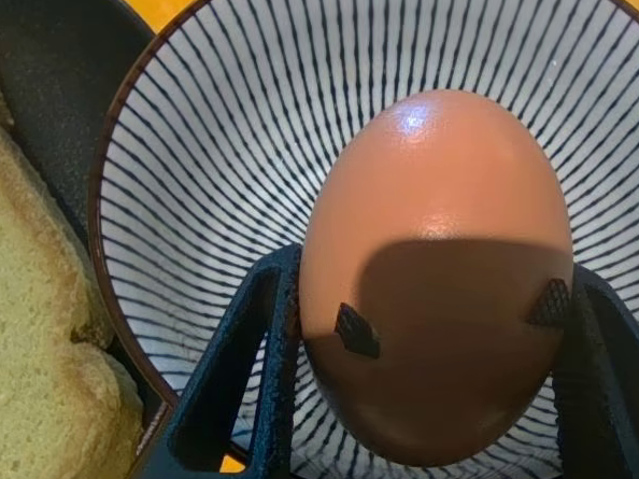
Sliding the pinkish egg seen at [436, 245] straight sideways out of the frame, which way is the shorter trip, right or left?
right

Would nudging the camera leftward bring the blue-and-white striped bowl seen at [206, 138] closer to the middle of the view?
yes

